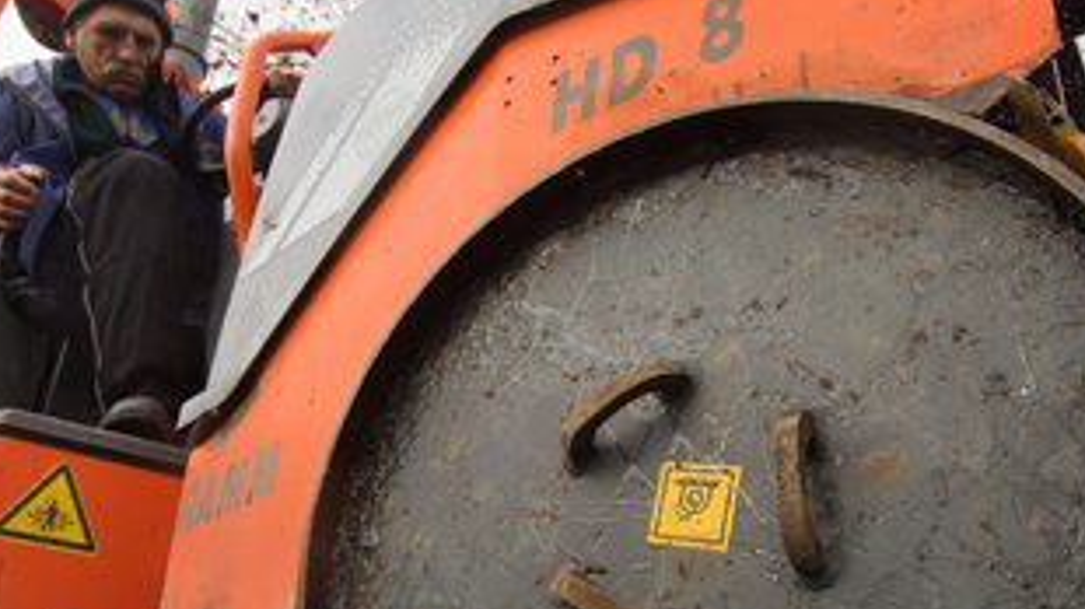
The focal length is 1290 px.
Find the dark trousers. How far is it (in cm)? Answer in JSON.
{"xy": [127, 278], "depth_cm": 273.3}
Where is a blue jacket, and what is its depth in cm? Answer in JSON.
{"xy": [50, 148], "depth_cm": 323.2}
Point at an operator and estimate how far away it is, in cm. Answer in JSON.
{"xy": [103, 197], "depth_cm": 283.4}
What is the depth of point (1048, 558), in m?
1.33
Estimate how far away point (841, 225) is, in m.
1.53
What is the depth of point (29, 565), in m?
2.38
